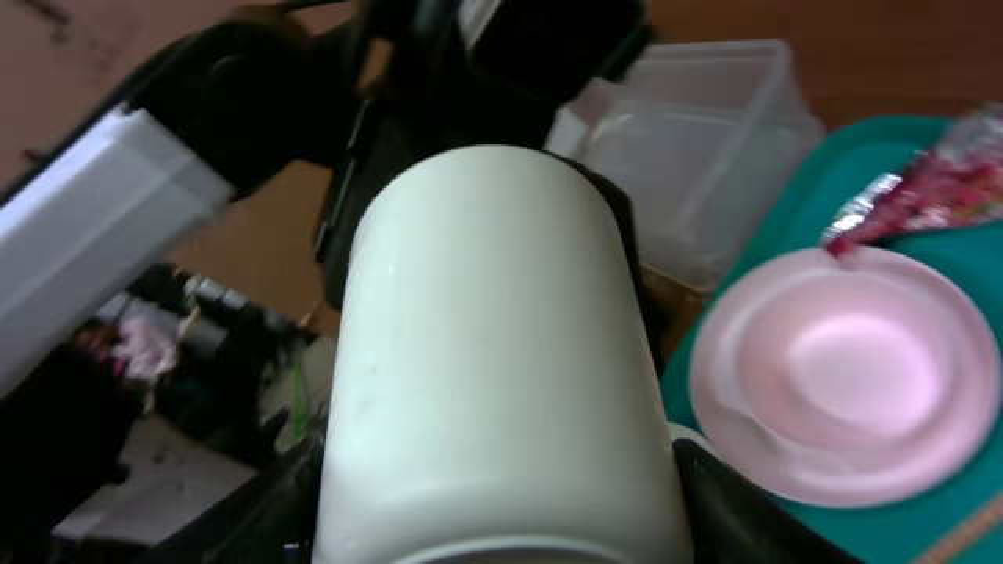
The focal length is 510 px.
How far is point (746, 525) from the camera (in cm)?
6.5
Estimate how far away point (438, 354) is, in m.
0.08
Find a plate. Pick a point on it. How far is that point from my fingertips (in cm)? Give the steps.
Where the fingertips would meet: at (496, 467), depth ≈ 9.5 cm
Plate: at (843, 361), depth ≈ 35.0 cm
Ahead = object depth − fingertip depth = 35.0 − 9.5 = 25.5 cm
Right of the fingertips ≈ 24.0 cm
Down from the fingertips ≈ 2.1 cm
Straight-line distance = √(ahead² + right² + down²) = √(25.5² + 24.0² + 2.1²) = 35.1 cm
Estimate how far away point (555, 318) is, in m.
0.09
